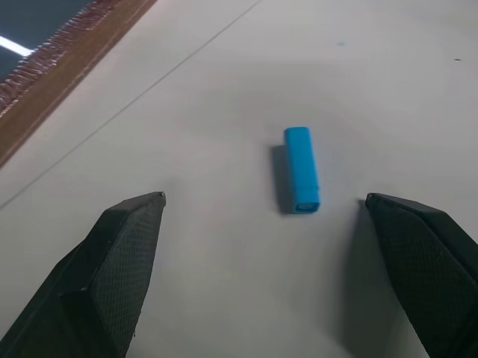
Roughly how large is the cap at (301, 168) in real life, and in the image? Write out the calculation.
Physical size ≈ 3.2 cm
Opposite edges: (299, 127), (305, 213)
Size in pixels = √((305 - 299)² + (213 - 127)²) = 86 px
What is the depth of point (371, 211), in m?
0.10
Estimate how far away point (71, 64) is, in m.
0.15
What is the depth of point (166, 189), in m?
0.11
